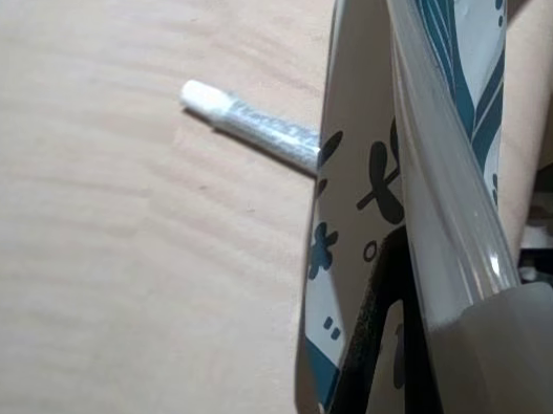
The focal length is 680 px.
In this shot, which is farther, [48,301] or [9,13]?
[9,13]

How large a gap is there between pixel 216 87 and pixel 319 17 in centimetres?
4.9

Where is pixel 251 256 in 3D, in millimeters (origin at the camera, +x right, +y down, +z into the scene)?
(-8, 16, 225)

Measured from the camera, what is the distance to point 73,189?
232 mm

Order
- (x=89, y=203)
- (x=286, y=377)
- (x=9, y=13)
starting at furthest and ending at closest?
(x=9, y=13) → (x=89, y=203) → (x=286, y=377)

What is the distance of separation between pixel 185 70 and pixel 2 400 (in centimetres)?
12.3

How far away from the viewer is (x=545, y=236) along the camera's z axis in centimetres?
77.3

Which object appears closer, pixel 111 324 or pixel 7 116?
pixel 111 324

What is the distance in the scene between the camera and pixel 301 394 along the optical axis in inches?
8.25

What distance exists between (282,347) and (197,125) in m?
0.082

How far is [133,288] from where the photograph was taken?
0.724 ft

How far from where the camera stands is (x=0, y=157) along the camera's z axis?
0.236m

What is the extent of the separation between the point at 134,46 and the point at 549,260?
68.8cm

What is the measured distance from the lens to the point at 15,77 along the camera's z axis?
247mm

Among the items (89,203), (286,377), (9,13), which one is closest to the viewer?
(286,377)

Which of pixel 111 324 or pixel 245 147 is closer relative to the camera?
pixel 111 324

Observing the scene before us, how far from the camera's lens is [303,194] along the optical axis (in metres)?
0.233

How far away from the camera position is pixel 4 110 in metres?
0.242

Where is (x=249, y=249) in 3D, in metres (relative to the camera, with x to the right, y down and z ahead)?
(-0.008, 0.014, 0.225)

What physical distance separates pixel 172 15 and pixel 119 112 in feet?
0.140

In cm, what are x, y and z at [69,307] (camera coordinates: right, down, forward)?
(-6.3, 3.2, 21.8)

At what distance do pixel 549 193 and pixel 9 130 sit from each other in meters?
0.703

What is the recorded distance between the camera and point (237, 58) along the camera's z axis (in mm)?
251
